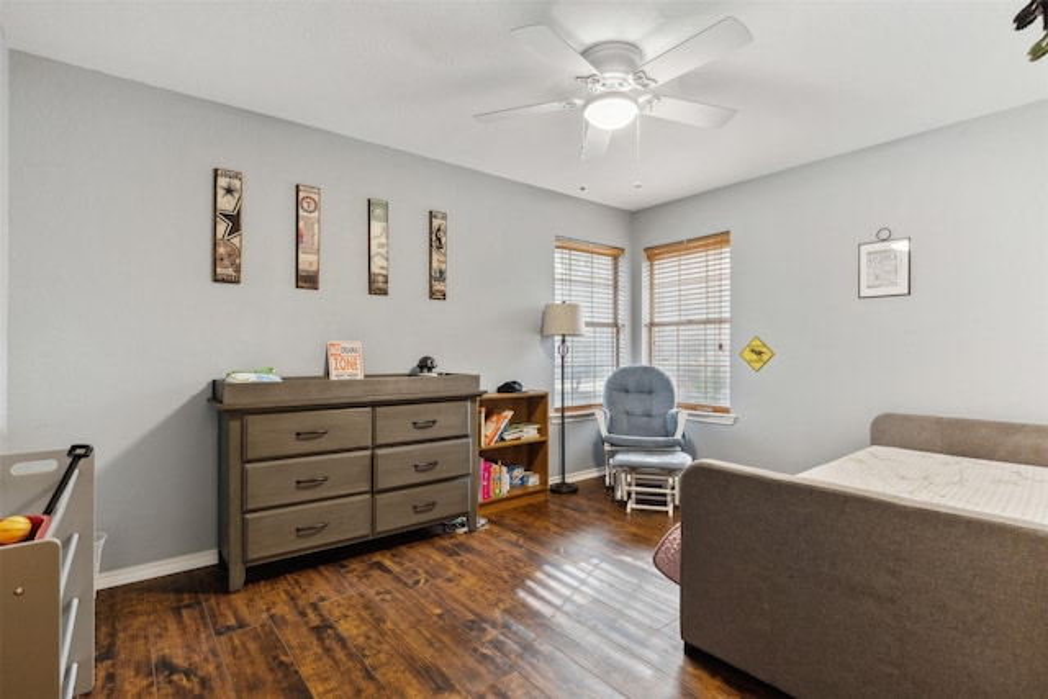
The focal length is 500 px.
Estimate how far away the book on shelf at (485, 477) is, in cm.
371.3
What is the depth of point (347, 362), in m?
3.172
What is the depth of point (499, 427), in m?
3.814
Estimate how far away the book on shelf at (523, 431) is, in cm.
397.2
